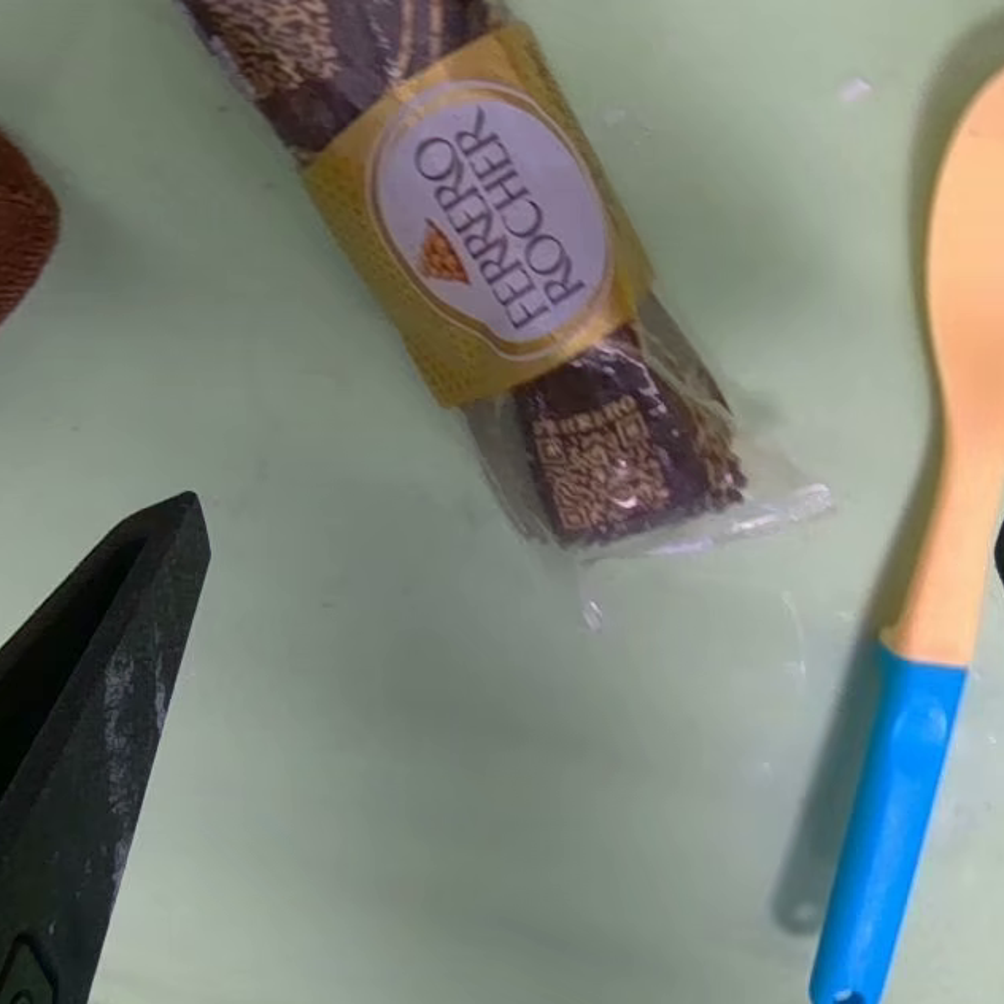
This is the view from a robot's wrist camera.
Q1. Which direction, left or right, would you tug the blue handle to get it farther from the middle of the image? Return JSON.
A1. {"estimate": "right"}

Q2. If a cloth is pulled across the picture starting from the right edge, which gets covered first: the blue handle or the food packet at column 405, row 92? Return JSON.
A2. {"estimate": "the blue handle"}

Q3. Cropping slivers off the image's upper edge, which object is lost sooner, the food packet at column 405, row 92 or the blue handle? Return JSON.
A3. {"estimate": "the food packet"}

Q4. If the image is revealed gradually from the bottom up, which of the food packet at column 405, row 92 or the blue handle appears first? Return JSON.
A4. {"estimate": "the blue handle"}

